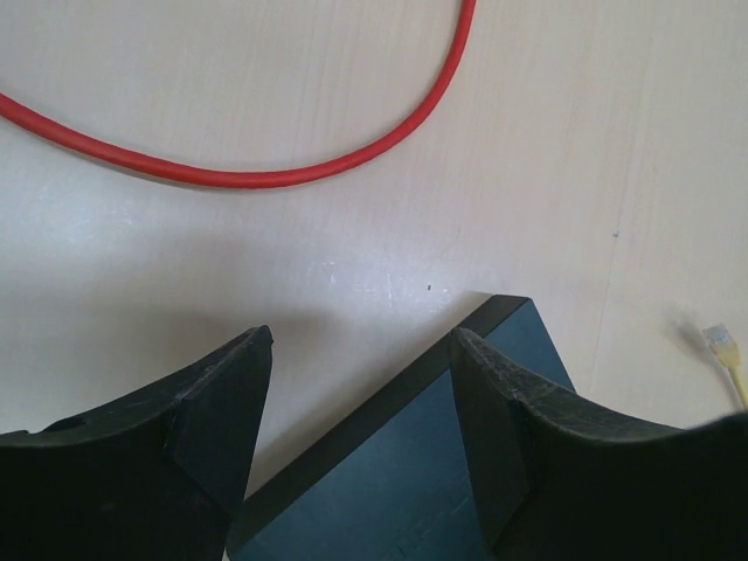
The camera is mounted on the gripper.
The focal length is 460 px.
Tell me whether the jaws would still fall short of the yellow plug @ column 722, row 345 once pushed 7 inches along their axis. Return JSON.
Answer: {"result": false}
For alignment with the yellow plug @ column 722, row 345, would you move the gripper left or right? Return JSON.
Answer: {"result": "right"}
